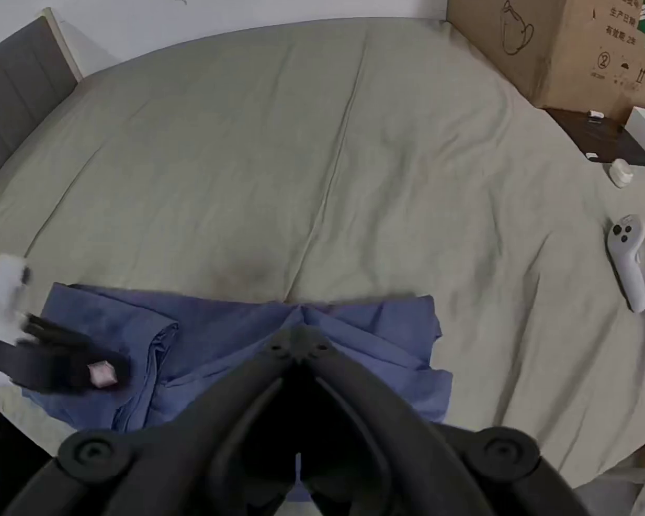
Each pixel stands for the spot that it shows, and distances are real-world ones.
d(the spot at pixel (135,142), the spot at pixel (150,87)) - 27.8 centimeters
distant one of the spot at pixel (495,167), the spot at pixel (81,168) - the spot at pixel (81,168)
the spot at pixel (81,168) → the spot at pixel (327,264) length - 53.1 centimeters
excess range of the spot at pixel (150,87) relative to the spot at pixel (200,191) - 22.4 centimeters
